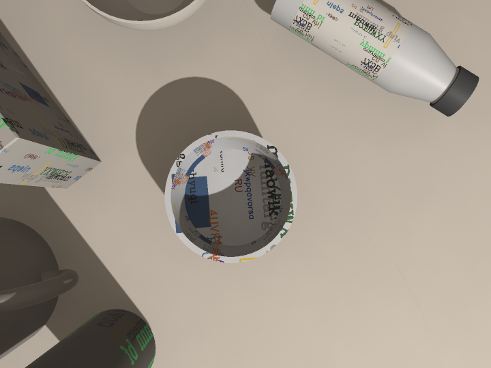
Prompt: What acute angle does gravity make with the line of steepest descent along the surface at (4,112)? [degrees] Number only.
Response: 1

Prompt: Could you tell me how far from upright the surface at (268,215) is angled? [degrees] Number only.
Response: 90

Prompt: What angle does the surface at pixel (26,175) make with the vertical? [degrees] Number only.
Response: 0

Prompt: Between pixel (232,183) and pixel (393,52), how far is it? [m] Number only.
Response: 0.130

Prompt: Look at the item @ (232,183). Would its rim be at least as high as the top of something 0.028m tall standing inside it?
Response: yes

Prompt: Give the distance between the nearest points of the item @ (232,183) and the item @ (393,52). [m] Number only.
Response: 0.075

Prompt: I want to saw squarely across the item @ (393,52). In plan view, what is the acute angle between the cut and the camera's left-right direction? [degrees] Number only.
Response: 63

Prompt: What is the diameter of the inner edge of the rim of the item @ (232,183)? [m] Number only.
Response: 0.070

